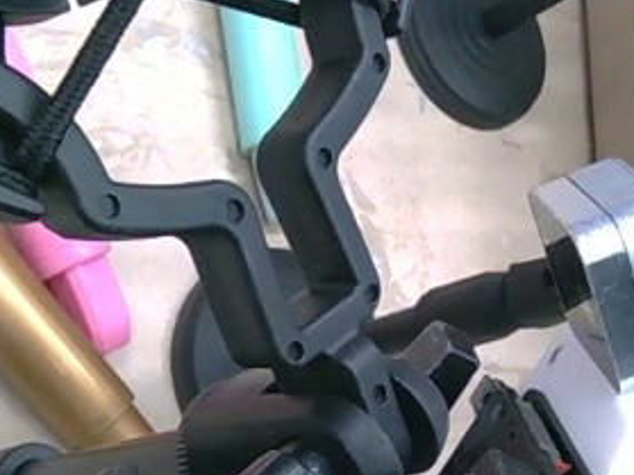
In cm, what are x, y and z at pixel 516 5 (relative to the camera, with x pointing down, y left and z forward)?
(-12.6, -11.0, 54.5)

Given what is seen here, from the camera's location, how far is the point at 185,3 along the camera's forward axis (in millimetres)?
471

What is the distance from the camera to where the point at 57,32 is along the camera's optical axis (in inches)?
16.76

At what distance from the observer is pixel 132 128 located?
1.433ft

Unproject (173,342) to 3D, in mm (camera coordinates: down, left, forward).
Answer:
(45, 61, 417)

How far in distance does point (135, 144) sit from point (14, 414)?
130 millimetres

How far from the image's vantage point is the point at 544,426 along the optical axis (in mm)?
225

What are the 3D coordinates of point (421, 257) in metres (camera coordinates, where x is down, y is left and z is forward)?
(0.012, -0.056, 0.517)

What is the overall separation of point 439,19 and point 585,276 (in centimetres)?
37.2

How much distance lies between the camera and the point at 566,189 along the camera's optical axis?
22.2cm

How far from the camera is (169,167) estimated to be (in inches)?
17.40

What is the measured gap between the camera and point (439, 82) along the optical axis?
0.55 metres

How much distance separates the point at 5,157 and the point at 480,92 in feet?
1.35

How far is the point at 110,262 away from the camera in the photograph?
0.39 metres

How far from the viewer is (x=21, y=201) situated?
0.601 feet

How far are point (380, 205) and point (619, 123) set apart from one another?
18.6 cm
